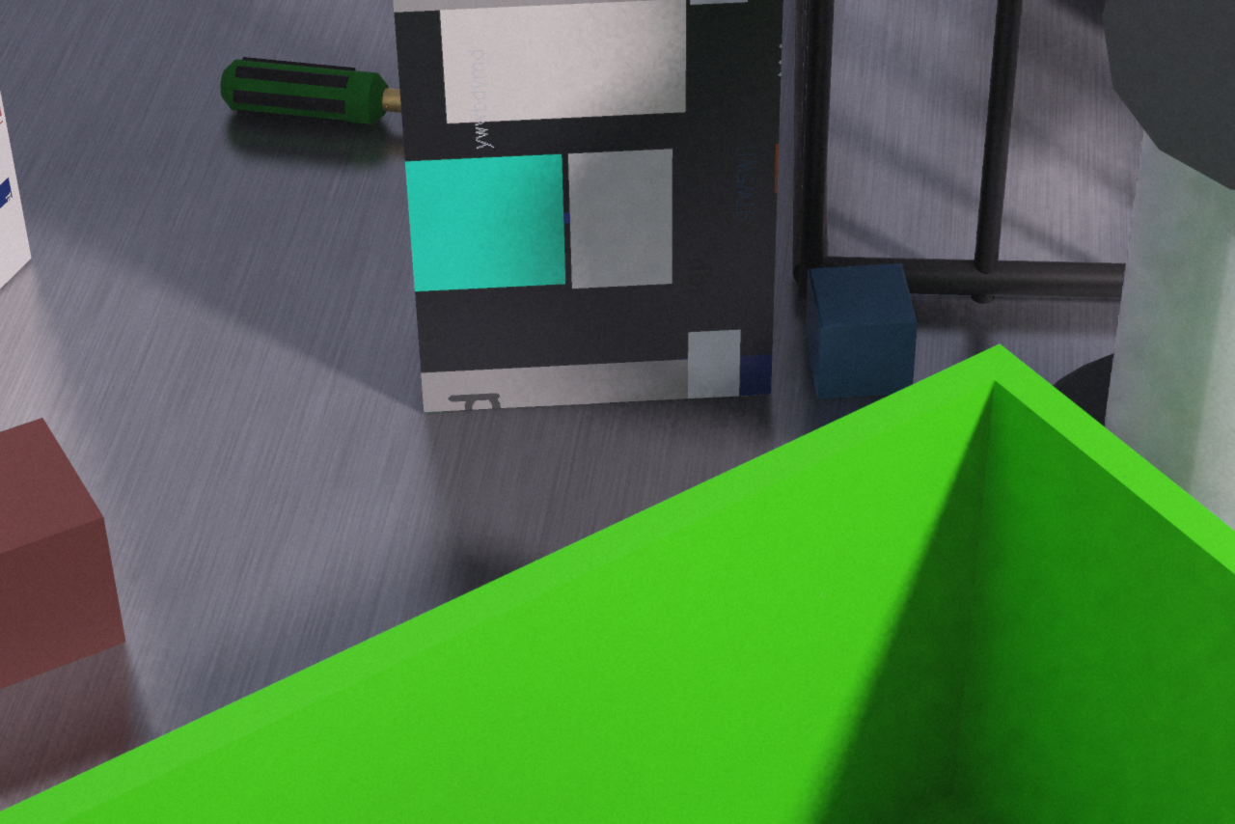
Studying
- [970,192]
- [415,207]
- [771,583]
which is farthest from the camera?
[970,192]

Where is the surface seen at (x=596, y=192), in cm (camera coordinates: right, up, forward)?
(-0.5, 5.3, 66.8)

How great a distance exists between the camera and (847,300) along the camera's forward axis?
0.704m

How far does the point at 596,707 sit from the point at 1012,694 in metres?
0.101

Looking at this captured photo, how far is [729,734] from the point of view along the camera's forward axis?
0.543 m

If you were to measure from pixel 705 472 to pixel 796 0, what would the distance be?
210mm

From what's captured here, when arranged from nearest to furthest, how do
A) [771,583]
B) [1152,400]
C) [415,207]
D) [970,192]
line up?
[771,583], [1152,400], [415,207], [970,192]

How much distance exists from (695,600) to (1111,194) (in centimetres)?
30.9

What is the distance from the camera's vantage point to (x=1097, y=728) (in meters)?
0.546

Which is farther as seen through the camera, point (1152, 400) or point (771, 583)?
point (1152, 400)

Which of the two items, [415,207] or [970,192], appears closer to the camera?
[415,207]

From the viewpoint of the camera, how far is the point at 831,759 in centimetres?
56.9

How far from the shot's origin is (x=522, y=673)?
49.5 cm

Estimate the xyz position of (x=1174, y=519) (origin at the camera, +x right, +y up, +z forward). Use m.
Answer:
(0.100, -0.019, 0.499)

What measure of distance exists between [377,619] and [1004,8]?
21.4 cm

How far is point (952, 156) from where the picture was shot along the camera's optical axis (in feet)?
2.604

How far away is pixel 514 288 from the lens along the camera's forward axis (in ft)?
2.250

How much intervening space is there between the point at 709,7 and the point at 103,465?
193 mm

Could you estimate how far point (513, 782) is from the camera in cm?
51.1

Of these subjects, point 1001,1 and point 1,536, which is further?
point 1001,1

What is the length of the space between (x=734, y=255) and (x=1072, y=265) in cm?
10.6

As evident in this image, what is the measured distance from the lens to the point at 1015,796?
583 millimetres

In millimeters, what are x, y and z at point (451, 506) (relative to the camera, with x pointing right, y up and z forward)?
(-41, -23, 683)
